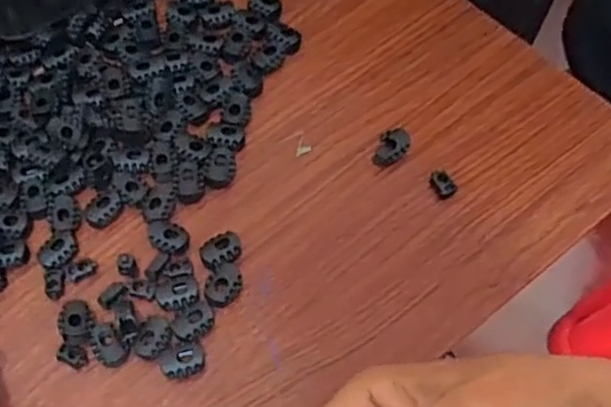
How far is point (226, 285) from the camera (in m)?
0.33
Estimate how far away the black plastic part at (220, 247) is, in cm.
34.7
